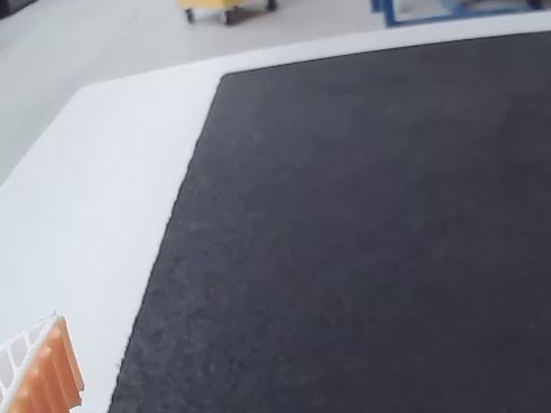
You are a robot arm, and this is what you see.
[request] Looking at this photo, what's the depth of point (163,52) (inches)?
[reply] Approximately 185.2 inches
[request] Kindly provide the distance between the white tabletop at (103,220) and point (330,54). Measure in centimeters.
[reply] Approximately 48.3 centimeters
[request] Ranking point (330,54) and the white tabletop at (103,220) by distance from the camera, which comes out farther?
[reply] Point (330,54)
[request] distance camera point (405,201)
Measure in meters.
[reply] Approximately 0.569 meters
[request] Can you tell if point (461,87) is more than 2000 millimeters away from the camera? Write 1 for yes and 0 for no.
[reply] 0
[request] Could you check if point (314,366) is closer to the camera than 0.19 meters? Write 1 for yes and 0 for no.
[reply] 0
